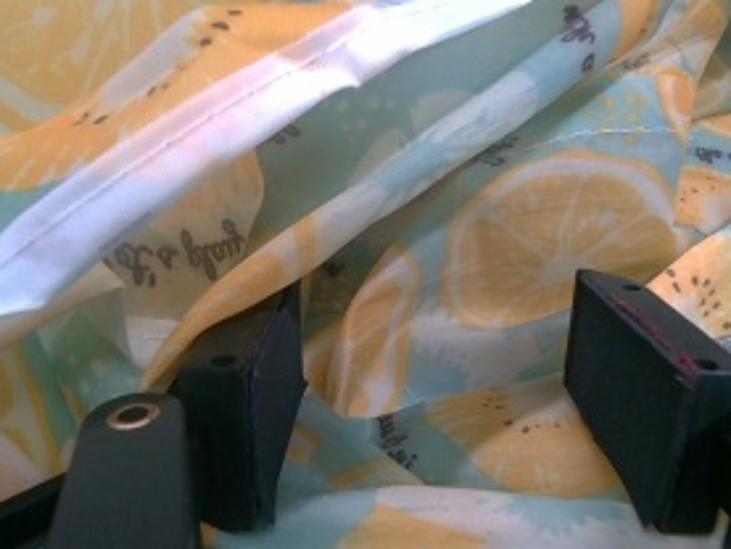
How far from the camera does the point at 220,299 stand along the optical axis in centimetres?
7.6

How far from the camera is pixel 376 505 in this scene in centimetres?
7.0

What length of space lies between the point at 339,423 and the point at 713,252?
0.268ft

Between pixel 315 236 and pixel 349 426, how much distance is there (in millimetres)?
35

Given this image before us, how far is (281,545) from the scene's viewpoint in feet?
0.214

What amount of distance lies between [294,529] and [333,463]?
1.7cm

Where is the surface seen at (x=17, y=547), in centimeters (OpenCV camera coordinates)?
(-3.6, 2.8, 5.9)

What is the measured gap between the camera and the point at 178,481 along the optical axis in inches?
2.08

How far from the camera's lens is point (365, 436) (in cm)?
9.4

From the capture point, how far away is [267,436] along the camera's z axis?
7.2cm

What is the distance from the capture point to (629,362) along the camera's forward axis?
7.5 centimetres

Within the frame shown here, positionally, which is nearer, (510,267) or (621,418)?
(621,418)

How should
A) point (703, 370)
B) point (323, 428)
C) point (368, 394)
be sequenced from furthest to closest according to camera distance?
point (368, 394)
point (323, 428)
point (703, 370)

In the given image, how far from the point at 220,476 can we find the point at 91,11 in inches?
2.48

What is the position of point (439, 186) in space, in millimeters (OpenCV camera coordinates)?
(14, -17, 109)

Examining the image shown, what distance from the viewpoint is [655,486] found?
71 millimetres

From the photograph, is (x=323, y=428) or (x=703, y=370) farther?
(x=323, y=428)

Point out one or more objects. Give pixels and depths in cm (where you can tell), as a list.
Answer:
- cloth [508, 230]: 11.0 cm
- white hem [220, 112]
